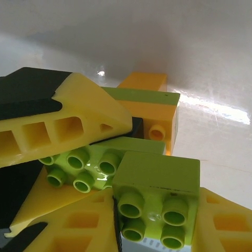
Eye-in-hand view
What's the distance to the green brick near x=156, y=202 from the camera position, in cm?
7.6 cm

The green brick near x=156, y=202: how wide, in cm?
3.1 cm

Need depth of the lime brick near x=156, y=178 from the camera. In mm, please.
76 mm

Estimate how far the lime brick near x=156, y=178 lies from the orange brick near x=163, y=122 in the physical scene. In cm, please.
4.2 cm

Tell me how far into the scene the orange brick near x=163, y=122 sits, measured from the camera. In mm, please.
112 mm

